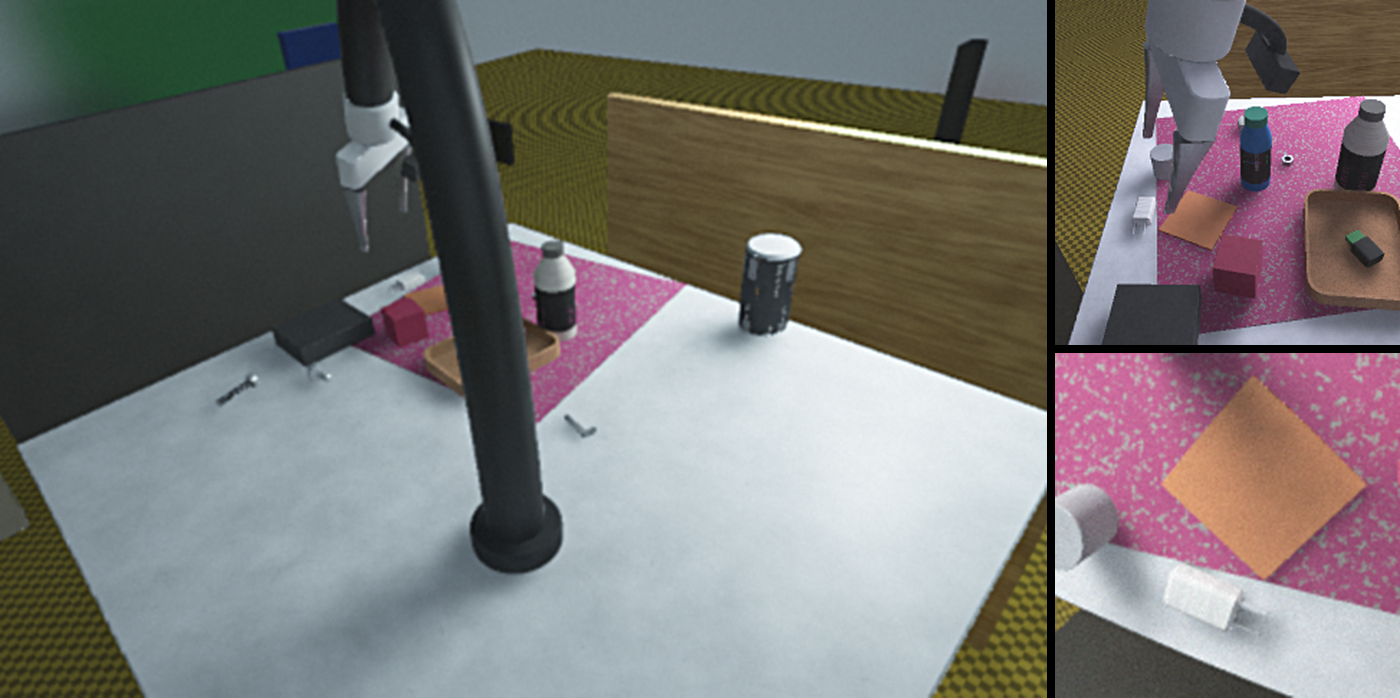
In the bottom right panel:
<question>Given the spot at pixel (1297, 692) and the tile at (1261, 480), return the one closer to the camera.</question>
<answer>The tile at (1261, 480).</answer>
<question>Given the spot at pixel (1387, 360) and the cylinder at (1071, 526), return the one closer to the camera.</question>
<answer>The spot at pixel (1387, 360).</answer>
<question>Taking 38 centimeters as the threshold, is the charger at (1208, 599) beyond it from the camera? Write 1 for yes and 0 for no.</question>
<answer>0</answer>
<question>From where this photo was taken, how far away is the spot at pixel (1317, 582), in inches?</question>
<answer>About 10.2 inches.</answer>
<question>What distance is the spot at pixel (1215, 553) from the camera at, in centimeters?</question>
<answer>About 27.2 centimeters.</answer>
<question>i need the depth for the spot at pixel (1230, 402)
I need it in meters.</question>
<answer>About 0.238 meters.</answer>
